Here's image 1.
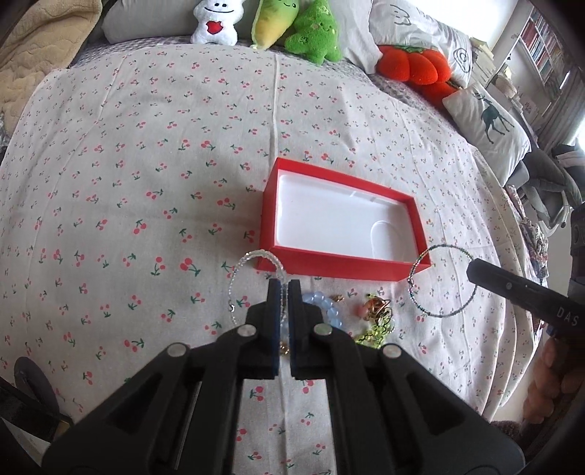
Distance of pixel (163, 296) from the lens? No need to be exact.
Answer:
approximately 16 centimeters
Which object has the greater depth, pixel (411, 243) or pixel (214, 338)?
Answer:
pixel (411, 243)
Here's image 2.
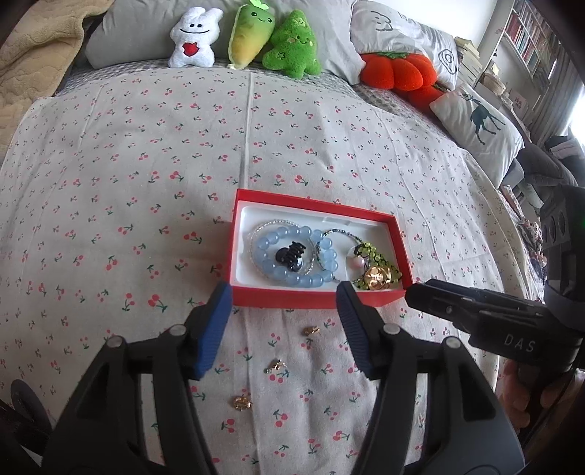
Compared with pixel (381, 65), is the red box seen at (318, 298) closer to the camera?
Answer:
yes
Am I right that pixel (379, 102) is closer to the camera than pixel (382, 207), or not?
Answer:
no
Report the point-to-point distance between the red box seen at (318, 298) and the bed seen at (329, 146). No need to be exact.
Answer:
approximately 25 centimeters
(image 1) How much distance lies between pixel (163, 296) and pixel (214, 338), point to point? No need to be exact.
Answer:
approximately 5 centimeters
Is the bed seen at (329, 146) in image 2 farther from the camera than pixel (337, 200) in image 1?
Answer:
yes
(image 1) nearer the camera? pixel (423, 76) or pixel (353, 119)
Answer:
pixel (353, 119)
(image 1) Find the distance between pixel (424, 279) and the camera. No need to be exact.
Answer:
approximately 25 centimeters
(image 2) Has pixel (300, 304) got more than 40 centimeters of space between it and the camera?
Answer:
no
